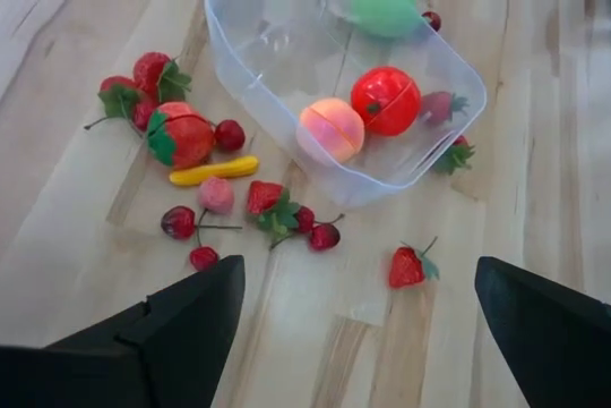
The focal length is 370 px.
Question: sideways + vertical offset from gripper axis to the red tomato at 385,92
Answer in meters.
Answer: 0.035 meters to the right, 0.042 meters up.

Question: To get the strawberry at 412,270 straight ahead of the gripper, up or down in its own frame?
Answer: Down.

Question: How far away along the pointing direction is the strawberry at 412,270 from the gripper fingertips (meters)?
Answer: Roughly 0.155 meters.

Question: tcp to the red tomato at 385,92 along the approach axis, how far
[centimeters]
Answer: Roughly 21.5 centimeters.

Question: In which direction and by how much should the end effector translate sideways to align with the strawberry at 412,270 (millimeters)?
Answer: 54 millimeters to the right.

